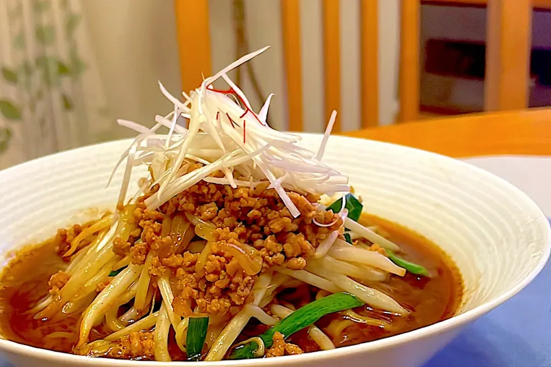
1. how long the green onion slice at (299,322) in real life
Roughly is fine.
Maybe 5 cm.
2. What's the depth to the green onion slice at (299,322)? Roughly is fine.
Its depth is about 34 cm.
